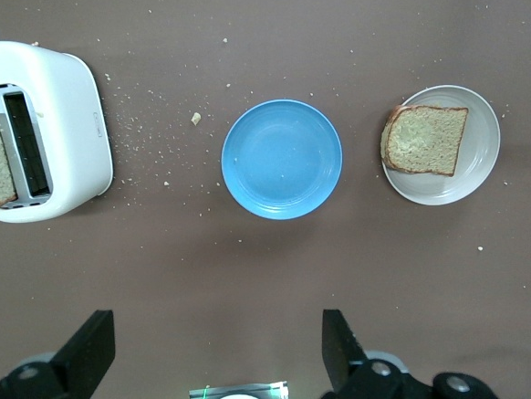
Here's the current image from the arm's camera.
Along the tool axis, the toaster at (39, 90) sits beyond the tool tip by 265 millimetres.
Compared with the fingertips, the toaster sits off to the side by 230 millimetres left.
In the wrist camera image, the vertical offset of the toaster from the gripper's pointing line is 150 millimetres up.
